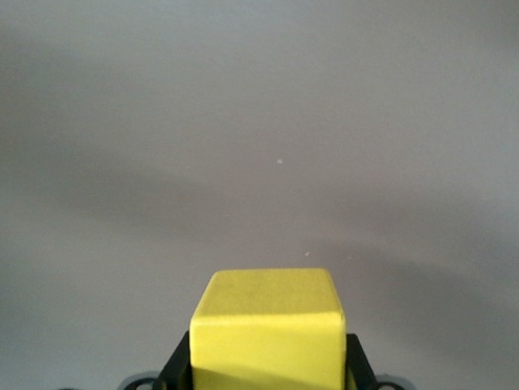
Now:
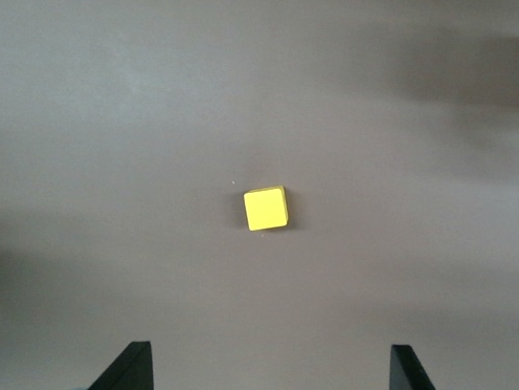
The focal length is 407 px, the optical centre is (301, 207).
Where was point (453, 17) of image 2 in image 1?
out of view
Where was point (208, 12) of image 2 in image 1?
out of view
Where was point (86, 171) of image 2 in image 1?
[37, 84]
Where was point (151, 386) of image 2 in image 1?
on the gripper
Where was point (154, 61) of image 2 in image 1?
out of view
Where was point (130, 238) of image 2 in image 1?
[96, 209]
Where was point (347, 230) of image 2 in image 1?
[443, 274]
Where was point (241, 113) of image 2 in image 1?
[318, 42]
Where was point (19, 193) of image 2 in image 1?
out of view
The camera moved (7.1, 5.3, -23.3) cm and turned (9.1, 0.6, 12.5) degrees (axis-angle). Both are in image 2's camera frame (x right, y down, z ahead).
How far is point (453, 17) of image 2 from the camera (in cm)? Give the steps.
In image 1: out of view, so can't triangulate
Estimated depth ≈ 53.9 cm
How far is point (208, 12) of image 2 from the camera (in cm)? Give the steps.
In image 1: out of view, so can't triangulate
Estimated depth ≈ 54.4 cm
